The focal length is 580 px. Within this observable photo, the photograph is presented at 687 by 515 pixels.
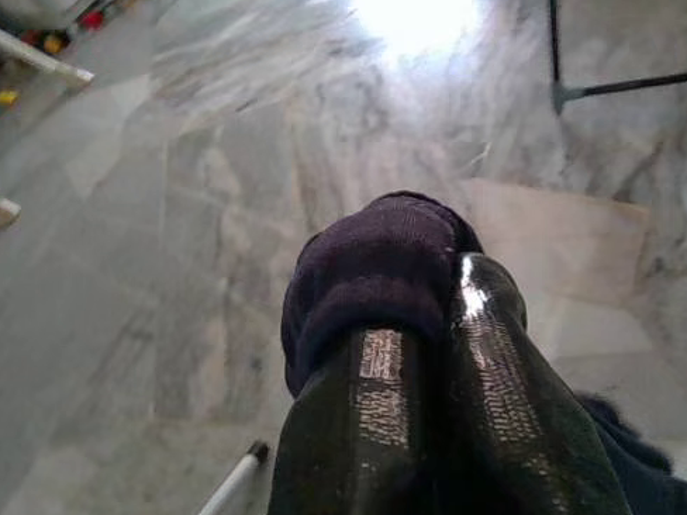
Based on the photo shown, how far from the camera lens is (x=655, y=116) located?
1020 millimetres

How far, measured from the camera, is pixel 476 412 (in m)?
0.060

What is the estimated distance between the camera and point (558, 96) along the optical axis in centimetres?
106.8

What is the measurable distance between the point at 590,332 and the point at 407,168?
0.477 meters

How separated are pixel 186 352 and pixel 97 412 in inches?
6.75

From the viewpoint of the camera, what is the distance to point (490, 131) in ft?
3.669

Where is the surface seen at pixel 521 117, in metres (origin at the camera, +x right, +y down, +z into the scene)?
(0.354, -0.277, 1.116)

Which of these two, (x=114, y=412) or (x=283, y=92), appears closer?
(x=114, y=412)

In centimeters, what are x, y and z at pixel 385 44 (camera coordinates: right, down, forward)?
(10.4, -51.7, 139.3)

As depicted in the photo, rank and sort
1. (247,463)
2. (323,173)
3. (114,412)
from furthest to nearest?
(323,173), (114,412), (247,463)

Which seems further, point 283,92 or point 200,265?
point 283,92

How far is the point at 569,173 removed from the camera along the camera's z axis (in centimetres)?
99.8

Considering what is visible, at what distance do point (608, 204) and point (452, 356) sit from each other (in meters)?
0.976

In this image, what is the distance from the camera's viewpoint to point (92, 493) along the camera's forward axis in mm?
918

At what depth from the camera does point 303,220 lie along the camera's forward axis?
1.118m

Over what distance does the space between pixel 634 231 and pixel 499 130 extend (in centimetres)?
34.4

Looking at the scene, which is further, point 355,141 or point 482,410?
point 355,141

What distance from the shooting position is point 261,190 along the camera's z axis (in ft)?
3.948

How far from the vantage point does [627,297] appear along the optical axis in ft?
2.740

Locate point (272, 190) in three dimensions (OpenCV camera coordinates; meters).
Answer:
(-0.142, -0.136, 1.194)

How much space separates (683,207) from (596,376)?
33.6 centimetres

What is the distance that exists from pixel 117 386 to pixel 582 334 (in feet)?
2.514

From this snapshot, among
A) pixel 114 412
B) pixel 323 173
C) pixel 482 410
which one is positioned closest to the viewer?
pixel 482 410
